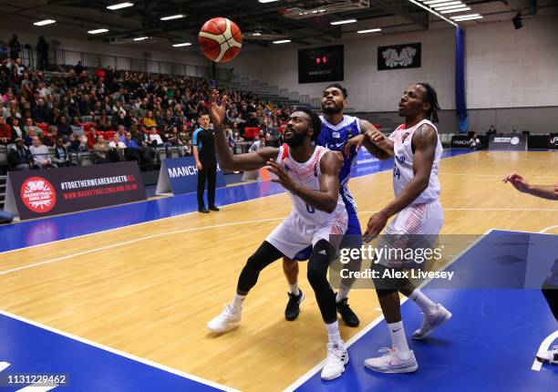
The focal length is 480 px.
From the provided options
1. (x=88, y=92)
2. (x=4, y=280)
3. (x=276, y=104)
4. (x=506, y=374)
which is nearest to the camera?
(x=506, y=374)

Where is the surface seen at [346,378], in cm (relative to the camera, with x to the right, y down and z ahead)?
(44, 121, 317)

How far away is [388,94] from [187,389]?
30527 millimetres

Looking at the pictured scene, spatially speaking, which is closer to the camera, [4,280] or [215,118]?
[215,118]

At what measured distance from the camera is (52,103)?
51.4 feet

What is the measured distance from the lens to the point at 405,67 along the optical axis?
101 feet

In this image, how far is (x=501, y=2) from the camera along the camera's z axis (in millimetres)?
25297

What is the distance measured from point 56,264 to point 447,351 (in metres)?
4.90

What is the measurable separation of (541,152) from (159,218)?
68.1 ft

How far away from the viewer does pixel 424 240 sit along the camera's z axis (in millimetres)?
3254

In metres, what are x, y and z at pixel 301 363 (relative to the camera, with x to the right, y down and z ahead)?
(0.16, 1.20, 3.44)

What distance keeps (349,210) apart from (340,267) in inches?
20.1

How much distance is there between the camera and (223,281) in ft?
17.6

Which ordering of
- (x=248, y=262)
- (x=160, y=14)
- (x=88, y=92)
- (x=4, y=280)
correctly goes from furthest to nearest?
(x=160, y=14)
(x=88, y=92)
(x=4, y=280)
(x=248, y=262)

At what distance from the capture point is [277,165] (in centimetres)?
312

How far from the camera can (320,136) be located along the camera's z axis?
14.0ft

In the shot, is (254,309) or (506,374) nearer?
(506,374)

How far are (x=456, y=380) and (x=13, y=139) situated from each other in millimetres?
12258

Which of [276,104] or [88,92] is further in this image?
[276,104]

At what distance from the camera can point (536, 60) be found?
27016 millimetres

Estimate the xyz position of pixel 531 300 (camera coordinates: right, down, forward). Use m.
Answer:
(2.40, 0.99, 4.55)

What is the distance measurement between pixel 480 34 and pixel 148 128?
70.3 ft

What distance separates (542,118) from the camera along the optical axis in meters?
27.5
